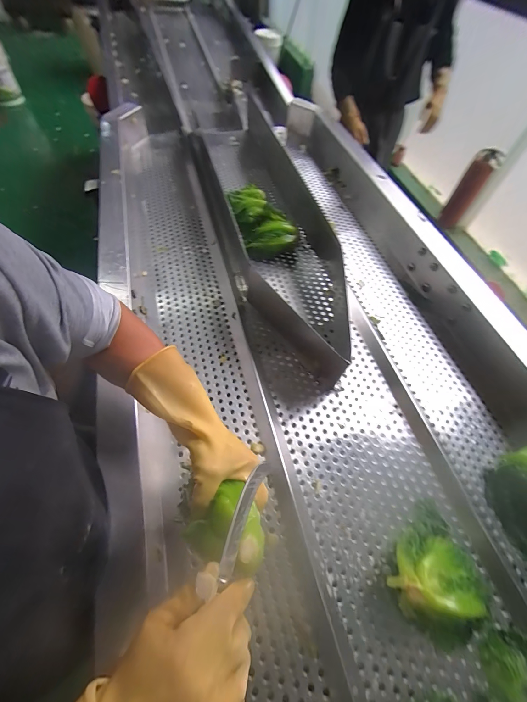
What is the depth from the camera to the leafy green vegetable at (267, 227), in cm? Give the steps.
Opposite edges: (248, 185), (275, 258)
Actual size across the view ≈ 24.8 cm
Size in the image = √((275 − 248)² + (258 − 185)²) = 78 px
Focal length ≈ 290 px
Distance from the camera = focal length × actual size ÷ size in the image = 290 × 24.8 ÷ 78 = 92.2 cm
